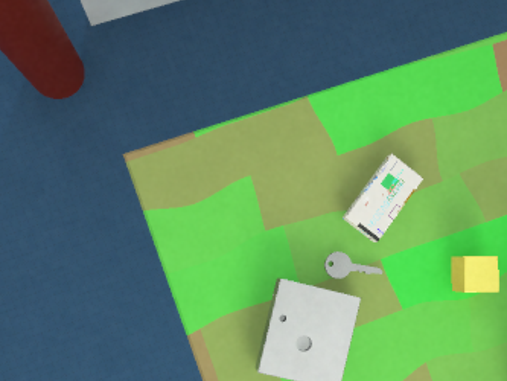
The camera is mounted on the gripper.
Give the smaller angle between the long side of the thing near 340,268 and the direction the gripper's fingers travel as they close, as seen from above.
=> 19°.
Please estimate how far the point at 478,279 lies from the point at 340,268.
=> 3.8in.
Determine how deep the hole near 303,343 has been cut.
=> 0.3in.
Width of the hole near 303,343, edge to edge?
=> 0.4in.
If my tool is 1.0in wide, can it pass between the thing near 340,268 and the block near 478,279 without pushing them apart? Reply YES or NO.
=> YES.
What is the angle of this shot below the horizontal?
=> 82°.
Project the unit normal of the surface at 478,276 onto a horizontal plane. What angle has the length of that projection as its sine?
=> 0°.
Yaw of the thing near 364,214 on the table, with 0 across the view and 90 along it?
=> 53°.
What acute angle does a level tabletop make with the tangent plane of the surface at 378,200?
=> 0°.
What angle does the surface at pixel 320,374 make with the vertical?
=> 90°.
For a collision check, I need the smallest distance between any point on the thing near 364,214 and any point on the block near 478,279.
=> 2.1in.
